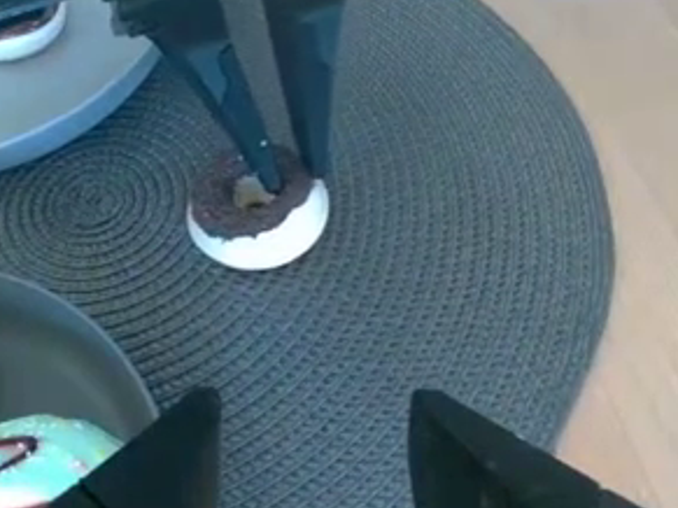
Tell me: point x=604, y=236 or point x=89, y=381, which is nearer the camera?
point x=89, y=381

Where along the depth axis is point x=660, y=280, counting from the camera?
26 centimeters

distance from point x=89, y=381 to point x=43, y=455?
5 centimeters

Of the two, point x=271, y=343 and point x=59, y=434, which is closest to the camera?
point x=59, y=434

Depth check: is point x=325, y=31 in front of point x=43, y=455 from the camera's point of view? Reply YES or NO.
NO

Checking: how far is point x=59, y=434 from point x=604, y=236?
19 centimeters

